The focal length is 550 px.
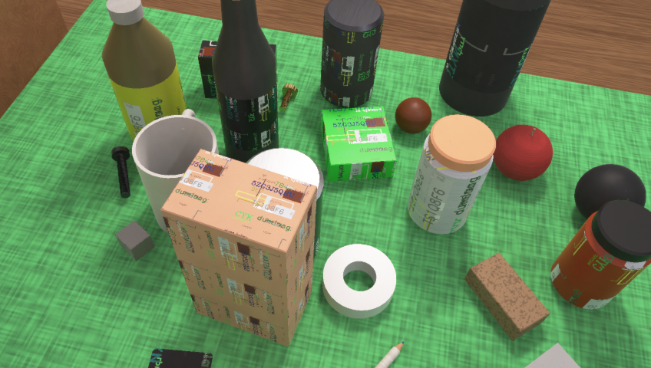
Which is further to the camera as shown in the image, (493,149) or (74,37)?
(74,37)

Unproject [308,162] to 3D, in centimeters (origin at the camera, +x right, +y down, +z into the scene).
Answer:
(-1.5, -1.9, 48.9)

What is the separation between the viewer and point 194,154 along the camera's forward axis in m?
0.568

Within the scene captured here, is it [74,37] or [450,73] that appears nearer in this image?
[450,73]

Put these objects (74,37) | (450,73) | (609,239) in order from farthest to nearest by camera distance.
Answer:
(74,37), (450,73), (609,239)

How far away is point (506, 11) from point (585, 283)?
27.7 cm

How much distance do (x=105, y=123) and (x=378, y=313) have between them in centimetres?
38.6

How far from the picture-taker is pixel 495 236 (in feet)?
1.909

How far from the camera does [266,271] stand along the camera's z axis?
39.4 cm

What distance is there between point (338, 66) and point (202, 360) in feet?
1.131

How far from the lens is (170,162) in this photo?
1.868 feet

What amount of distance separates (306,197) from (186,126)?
0.658 ft

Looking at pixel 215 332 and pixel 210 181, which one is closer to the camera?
pixel 210 181

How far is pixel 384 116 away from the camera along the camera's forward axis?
0.637 meters

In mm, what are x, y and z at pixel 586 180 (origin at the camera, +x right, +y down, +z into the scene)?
(268, -4, 570)

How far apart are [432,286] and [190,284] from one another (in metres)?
0.233

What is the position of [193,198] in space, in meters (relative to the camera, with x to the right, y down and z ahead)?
(-0.092, 0.010, 0.383)

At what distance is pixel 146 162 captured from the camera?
53.4 centimetres

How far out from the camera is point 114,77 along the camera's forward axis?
0.533 metres

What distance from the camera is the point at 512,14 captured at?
56.5 centimetres

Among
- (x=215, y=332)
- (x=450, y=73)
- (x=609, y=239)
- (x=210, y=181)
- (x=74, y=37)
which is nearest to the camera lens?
(x=210, y=181)

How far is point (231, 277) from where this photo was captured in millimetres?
425

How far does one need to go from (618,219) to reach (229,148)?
379mm
